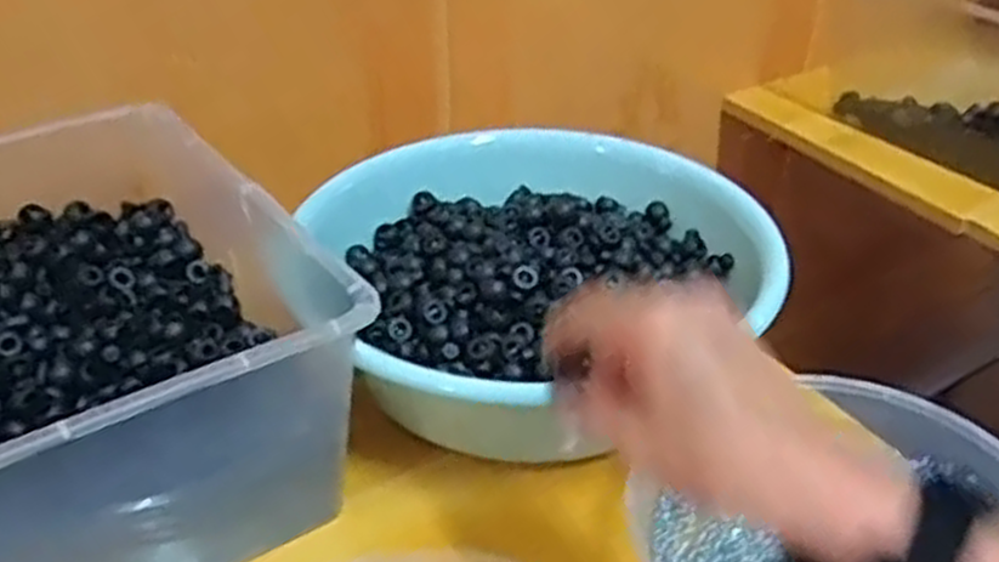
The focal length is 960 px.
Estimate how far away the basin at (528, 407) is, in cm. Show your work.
Endpoints: (299, 222), (776, 222)
Real size ≈ 31.0 cm
Apparent size = 776 - 299 = 477 px
Distance from the camera = focal length * real size / apparent size = 960 * 31.0 / 477 = 62.4 cm
